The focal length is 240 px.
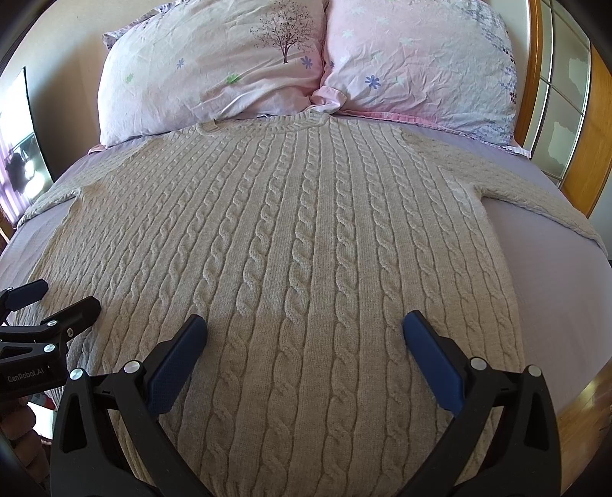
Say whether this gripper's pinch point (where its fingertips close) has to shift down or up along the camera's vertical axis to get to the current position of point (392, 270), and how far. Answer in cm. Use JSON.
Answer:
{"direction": "up", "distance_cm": 2.4}

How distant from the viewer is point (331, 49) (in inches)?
12.29

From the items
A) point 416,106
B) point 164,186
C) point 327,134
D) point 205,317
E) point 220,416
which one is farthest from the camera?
point 416,106

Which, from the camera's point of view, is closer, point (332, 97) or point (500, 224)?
point (500, 224)

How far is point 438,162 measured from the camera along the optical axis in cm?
23.1

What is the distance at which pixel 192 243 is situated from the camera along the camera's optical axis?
0.153 meters

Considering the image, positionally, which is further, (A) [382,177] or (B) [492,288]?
(A) [382,177]

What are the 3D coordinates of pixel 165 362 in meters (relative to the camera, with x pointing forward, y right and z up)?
(0.068, -0.051, -0.042)

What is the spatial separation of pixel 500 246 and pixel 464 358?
13.1 cm

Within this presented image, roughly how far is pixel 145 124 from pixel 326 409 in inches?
20.73

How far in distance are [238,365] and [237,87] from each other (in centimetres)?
40.8

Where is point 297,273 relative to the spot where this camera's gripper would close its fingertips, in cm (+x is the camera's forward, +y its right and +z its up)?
(0.6, -0.6, 2.3)

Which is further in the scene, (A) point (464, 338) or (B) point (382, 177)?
(B) point (382, 177)

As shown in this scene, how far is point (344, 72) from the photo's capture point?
313mm

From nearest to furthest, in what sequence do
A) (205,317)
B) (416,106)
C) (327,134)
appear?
(205,317) < (327,134) < (416,106)

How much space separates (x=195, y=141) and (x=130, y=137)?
9.60 inches

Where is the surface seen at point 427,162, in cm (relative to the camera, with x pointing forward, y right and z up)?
(22.8, 13.8, 9.8)

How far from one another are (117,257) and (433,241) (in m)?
0.241

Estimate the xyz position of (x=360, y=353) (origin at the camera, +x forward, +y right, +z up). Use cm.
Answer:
(10.3, 2.7, -5.0)

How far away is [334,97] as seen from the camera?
0.339m

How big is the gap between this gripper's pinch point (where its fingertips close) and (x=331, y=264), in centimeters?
3.2

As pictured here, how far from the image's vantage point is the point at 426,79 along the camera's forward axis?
0.283 meters

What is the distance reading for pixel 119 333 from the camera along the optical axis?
0.103m

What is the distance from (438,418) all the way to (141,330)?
0.163 meters

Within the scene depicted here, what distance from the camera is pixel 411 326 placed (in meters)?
0.101

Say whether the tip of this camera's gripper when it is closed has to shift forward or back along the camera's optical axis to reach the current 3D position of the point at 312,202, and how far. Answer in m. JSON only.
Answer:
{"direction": "forward", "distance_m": 0.051}

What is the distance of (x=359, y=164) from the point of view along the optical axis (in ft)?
0.725
